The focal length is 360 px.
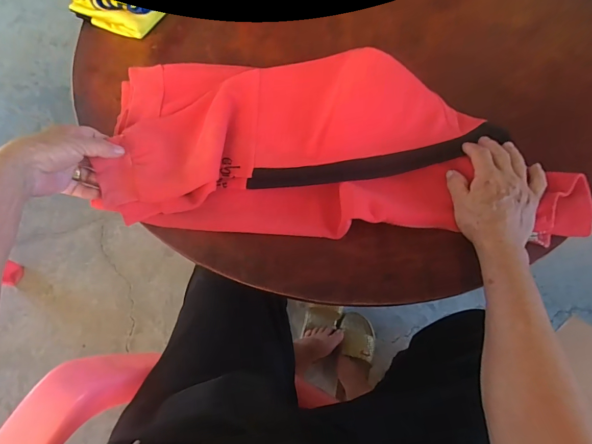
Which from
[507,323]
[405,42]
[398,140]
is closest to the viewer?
[507,323]

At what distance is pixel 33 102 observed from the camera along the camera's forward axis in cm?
131.0

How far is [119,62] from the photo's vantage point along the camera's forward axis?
1.797 feet

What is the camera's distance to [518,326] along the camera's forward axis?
33.4 cm

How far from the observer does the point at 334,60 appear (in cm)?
48.9

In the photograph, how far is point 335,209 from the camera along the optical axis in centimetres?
42.9

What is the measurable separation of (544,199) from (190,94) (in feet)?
1.519

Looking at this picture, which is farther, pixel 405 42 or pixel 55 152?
pixel 405 42

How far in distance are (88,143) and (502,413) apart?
47.3 cm

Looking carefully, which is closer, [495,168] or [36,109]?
[495,168]

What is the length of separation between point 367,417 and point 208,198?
0.329 meters

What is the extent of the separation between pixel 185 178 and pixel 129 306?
674 mm

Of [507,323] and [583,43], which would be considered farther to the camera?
[583,43]

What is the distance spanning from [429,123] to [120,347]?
0.873 meters

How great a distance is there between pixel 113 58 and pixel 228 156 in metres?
0.276

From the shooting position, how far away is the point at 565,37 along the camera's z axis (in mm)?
592

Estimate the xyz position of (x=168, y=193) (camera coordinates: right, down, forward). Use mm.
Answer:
(-150, -33, 416)

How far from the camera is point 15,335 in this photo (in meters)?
0.915

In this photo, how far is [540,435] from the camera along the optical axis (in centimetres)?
28.3

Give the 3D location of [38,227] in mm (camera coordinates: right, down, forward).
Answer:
(-767, 16, 1044)

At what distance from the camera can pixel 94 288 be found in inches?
38.09

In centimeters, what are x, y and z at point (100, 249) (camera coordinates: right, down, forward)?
(-56.3, 7.9, 101.5)

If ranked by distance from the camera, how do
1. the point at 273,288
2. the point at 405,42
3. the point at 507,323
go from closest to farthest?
the point at 507,323 → the point at 273,288 → the point at 405,42
